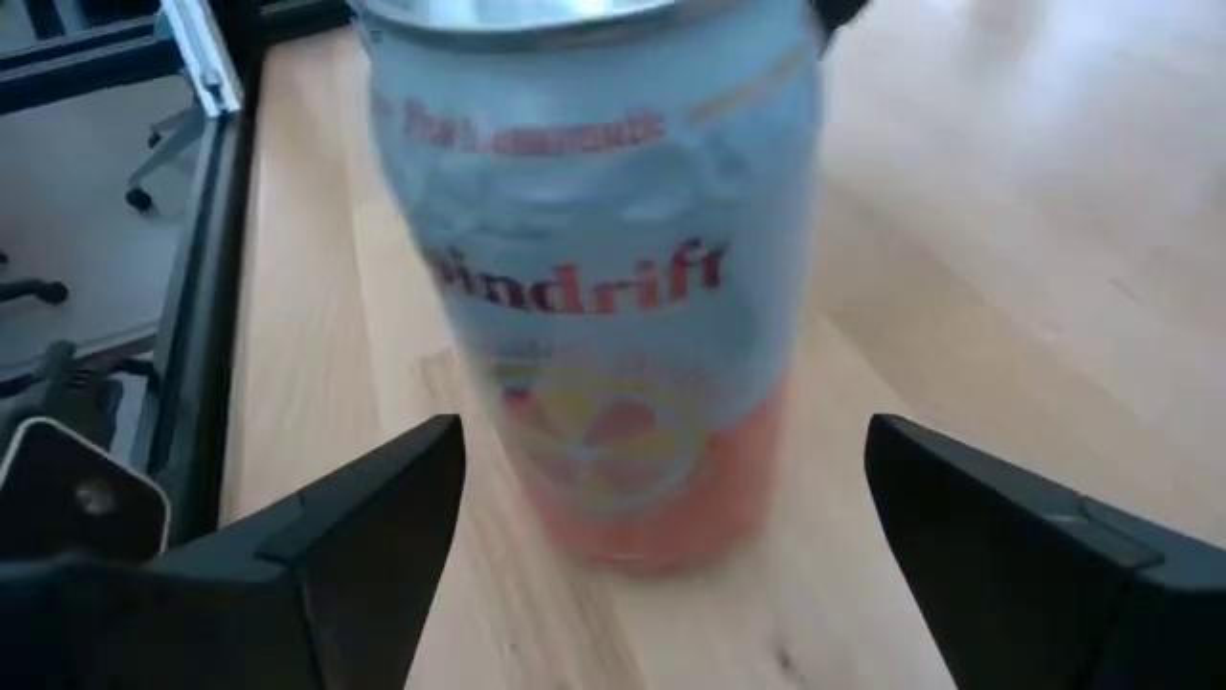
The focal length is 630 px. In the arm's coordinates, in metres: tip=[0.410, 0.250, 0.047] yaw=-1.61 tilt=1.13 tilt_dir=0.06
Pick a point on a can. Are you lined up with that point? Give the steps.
Can: at (604, 288)
Spot straight below the gripper: (669, 446)
Gap right in the image ≈ -0.003 m
Gap up in the image ≈ -0.001 m
Image right, in the arm's axes = (cos(yaw), sin(yaw)) = (cos(-1.61), sin(-1.61)) = (-0.039, -0.999)
Image up, in the arm's axes = (-sin(yaw), cos(yaw)) = (0.999, -0.039)
Move = gap right * image right + gap up * image up = -0.003 * (-0.039, -0.999) + (-0.001) * (0.999, -0.039) = (-0.001, 0.003) m
New position = tip + move = (0.410, 0.250) + (-0.001, 0.003) = (0.409, 0.253) m
Distance to move = sqrt((-0.001)^2 + 0.003^2) = 0.003 m
Lined up (within 0.02 m)? 0.003 < 0.02, so yes
